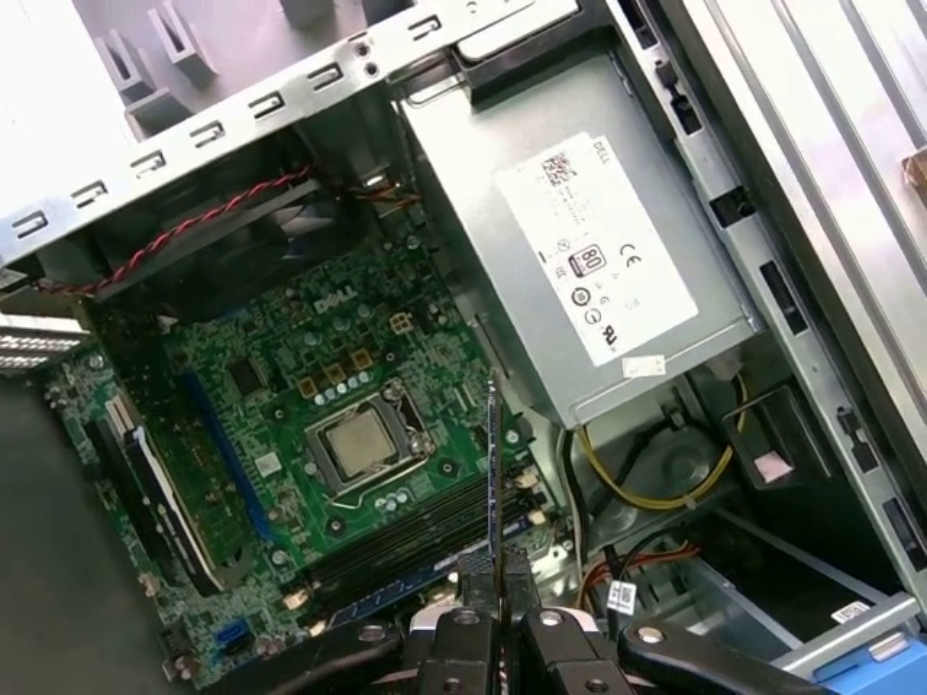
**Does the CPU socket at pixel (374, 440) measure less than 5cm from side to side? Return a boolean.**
False

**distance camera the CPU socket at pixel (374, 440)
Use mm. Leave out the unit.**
339

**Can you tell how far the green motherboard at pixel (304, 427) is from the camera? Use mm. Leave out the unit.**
343

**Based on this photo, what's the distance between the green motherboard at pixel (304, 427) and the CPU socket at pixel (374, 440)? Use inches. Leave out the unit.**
1.7

